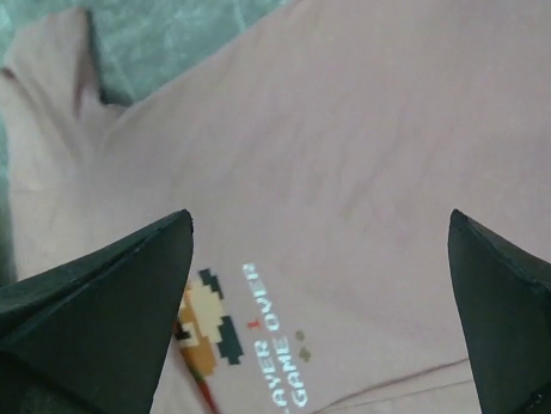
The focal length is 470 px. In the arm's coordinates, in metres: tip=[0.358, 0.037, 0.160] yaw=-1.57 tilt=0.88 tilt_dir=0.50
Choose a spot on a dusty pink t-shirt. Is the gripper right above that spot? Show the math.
Dusty pink t-shirt: pixel (494, 66)
Spot straight below the gripper: (455, 168)
Error right in the picture ≈ 0.020 m
Error up in the picture ≈ 0.058 m
Picture right, in the arm's axes = (cos(yaw), sin(yaw)) = (cos(-1.57), sin(-1.57)) = (0.001, -1.000)
Picture up, in the arm's axes = (-sin(yaw), cos(yaw)) = (1.000, 0.001)
Move = error right * picture right + error up * picture up = 0.020 * (0.001, -1.000) + 0.058 * (1.000, 0.001) = (0.058, -0.020) m
New position = tip + move = (0.358, 0.037) + (0.058, -0.020) = (0.416, 0.017) m
Length of the move = sqrt(0.058^2 + (-0.020)^2) = 0.061 m
Lined up (within 0.02 m)? 0.061 >= 0.02, so no
